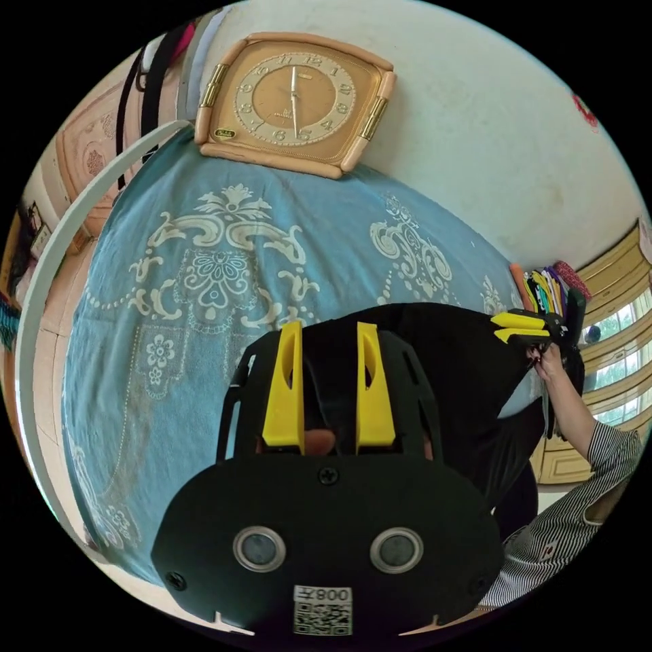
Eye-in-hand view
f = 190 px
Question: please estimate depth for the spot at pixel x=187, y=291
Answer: Approximately 199 mm.

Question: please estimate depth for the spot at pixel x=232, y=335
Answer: Approximately 208 mm.

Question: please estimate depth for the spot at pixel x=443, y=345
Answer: Approximately 313 mm.

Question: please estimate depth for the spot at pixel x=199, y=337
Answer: Approximately 191 mm.

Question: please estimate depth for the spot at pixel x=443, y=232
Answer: Approximately 489 mm.

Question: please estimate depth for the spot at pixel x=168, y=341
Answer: Approximately 175 mm.

